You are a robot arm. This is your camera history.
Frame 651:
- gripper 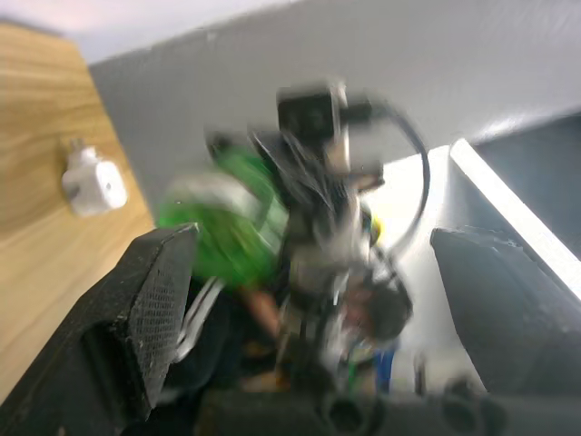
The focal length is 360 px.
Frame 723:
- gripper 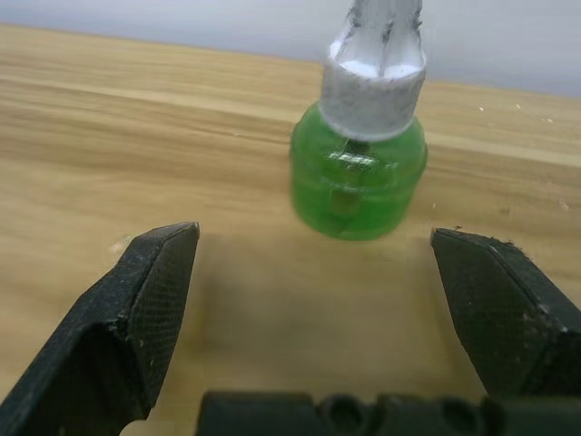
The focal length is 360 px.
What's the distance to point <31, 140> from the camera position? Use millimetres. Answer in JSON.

{"result_mm": 146}

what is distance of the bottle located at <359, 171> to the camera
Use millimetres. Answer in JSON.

{"result_mm": 97}

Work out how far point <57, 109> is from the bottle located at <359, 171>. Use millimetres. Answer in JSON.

{"result_mm": 143}

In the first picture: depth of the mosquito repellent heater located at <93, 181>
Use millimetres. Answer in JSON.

{"result_mm": 373}

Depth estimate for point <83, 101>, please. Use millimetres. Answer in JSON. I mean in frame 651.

{"result_mm": 462}

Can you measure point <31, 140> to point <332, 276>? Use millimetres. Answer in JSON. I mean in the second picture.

{"result_mm": 135}

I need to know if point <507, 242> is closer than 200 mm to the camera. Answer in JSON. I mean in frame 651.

{"result": true}

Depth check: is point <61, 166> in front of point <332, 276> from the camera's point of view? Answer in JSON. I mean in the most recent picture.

{"result": false}

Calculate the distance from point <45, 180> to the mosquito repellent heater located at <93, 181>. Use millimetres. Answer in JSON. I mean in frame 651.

{"result_mm": 43}

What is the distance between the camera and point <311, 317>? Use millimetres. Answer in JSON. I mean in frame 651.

{"result_mm": 300}

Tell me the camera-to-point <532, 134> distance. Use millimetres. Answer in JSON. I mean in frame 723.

{"result_mm": 155}

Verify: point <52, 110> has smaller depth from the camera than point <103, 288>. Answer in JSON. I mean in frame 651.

{"result": false}

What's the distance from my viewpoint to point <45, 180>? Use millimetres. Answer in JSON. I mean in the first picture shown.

{"result_mm": 353}

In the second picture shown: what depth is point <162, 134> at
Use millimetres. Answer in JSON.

{"result_mm": 150}

